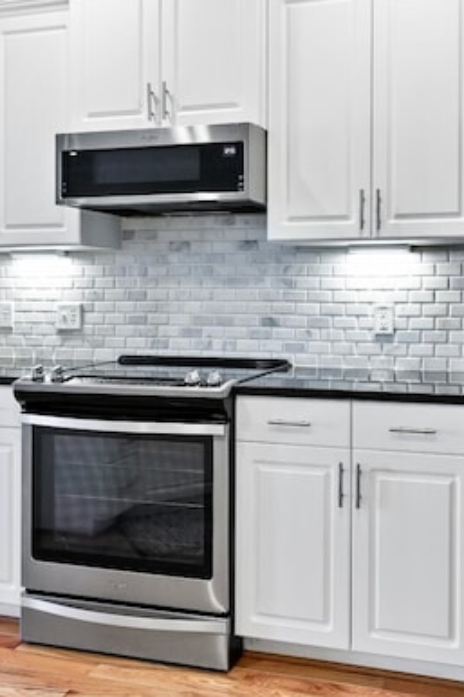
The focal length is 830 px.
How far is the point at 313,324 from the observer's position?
11.1ft

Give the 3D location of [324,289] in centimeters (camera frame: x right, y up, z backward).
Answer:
(38, 25, -336)

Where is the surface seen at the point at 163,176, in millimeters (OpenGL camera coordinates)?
(-248, 648, -3089)

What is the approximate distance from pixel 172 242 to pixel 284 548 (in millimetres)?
1440

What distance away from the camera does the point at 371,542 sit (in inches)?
107

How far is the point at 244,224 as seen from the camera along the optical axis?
11.4 feet

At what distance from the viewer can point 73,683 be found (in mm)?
2861

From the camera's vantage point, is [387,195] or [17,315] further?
[17,315]

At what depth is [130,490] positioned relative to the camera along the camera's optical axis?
9.88 ft

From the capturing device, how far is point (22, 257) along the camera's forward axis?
12.9ft

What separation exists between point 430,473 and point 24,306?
2.15 m

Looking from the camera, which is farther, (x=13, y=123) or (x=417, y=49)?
(x=13, y=123)

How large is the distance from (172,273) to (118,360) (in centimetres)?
44

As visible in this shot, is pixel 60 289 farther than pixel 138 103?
Yes

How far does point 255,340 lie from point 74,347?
0.88 m

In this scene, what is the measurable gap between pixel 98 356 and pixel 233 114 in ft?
4.26

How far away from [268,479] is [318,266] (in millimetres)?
962

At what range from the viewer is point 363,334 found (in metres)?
3.30

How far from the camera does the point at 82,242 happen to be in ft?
11.4

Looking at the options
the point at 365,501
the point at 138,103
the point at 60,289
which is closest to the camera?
the point at 365,501

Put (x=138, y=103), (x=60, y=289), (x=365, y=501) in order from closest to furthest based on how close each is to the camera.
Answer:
(x=365, y=501)
(x=138, y=103)
(x=60, y=289)

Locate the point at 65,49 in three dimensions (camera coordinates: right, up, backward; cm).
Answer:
(-68, 124, -343)

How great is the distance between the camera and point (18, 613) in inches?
133
